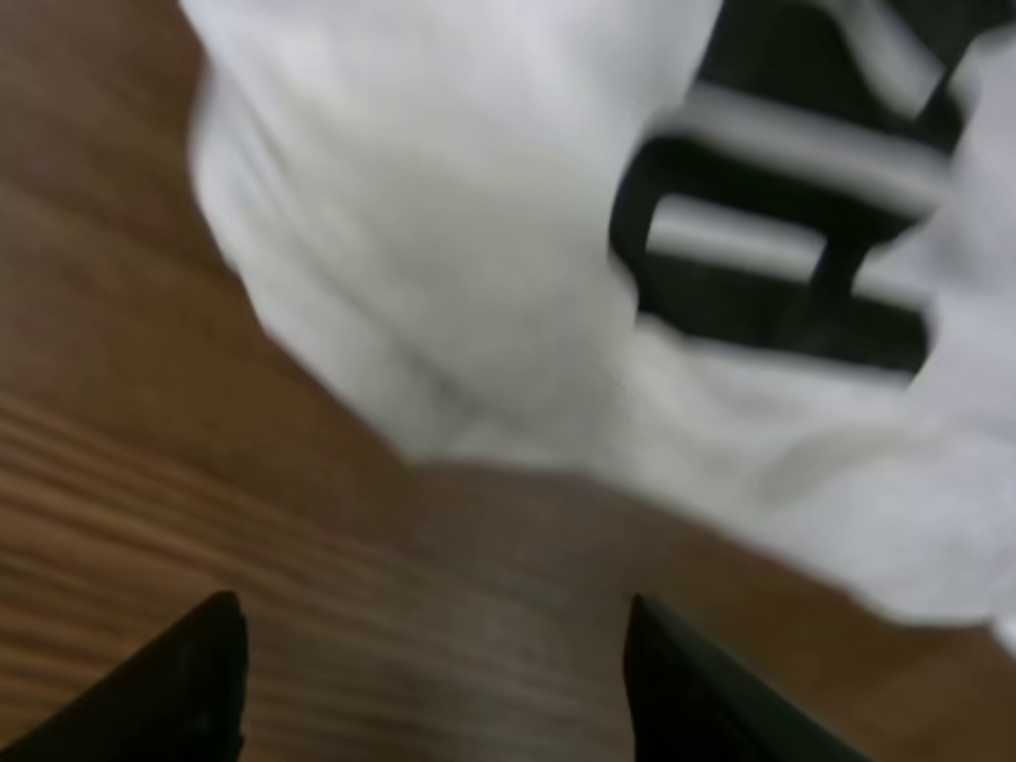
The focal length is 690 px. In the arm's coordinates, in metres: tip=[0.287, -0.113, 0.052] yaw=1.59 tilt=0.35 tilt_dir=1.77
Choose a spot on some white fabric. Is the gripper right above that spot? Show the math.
White fabric: pixel (420, 125)
Going straight down, the gripper lands at: (338, 426)
Error right in the picture ≈ 0.019 m
Error up in the picture ≈ 0.063 m
Picture right, in the arm's axes = (cos(yaw), sin(yaw)) = (cos(1.59), sin(1.59)) = (-0.019, 1.000)
Picture up, in the arm's axes = (-sin(yaw), cos(yaw)) = (-1.000, -0.019)
Move = error right × picture right + error up × picture up = 0.019 × (-0.019, 1.000) + 0.063 × (-1.000, -0.019) = (-0.063, 0.018) m
Goal = tip + move = (0.287, -0.113) + (-0.063, 0.018) = (0.224, -0.095) m
Distance to move = √((-0.063)² + 0.018²) = 0.066 m
Lined up (within 0.02 m)? 0.066 ≥ 0.02, so no
